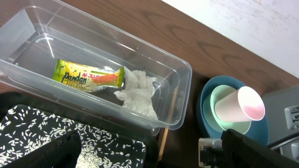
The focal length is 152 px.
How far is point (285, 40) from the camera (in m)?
0.503
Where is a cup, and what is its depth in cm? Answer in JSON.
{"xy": [236, 107], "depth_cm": 31.4}
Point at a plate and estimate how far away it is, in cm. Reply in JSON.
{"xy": [205, 105], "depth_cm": 34.8}
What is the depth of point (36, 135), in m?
0.247
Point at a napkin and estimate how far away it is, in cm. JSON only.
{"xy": [138, 93], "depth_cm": 29.1}
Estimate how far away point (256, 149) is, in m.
0.067
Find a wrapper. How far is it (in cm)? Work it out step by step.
Position in the image: (86, 77)
Endpoints: (54, 73), (122, 81)
Size in pixels = √((122 - 54)² + (81 - 73)²) = 68 px
Real size ≈ 12.6 cm
Distance = focal length × real size / size in pixels = 152 × 12.6 / 68 = 28.2 cm
